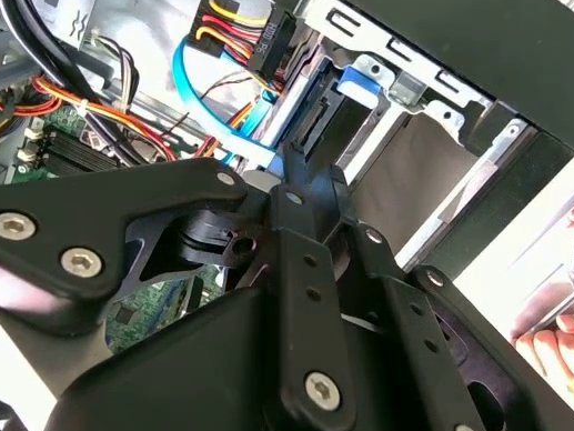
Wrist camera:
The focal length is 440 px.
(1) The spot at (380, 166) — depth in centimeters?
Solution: 33.5 cm.
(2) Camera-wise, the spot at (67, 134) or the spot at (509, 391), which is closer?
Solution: The spot at (509, 391).
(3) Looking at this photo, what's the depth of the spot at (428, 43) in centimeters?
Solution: 15.1 cm.
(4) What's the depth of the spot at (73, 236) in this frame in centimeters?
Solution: 7.2 cm.
